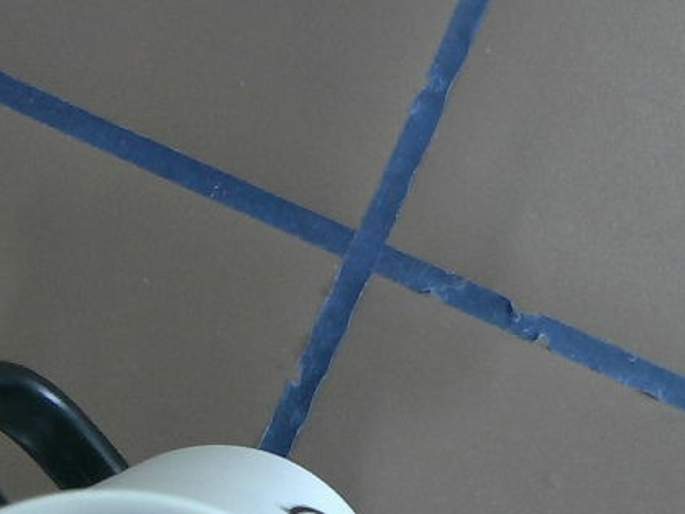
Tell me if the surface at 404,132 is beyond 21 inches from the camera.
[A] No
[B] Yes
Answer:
A
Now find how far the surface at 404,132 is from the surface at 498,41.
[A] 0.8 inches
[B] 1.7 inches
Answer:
B
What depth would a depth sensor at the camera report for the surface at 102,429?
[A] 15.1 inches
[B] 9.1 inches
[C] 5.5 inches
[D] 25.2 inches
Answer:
B
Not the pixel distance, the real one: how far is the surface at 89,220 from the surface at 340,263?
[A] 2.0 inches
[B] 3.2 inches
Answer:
B
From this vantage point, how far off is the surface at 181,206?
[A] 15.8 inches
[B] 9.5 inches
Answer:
B
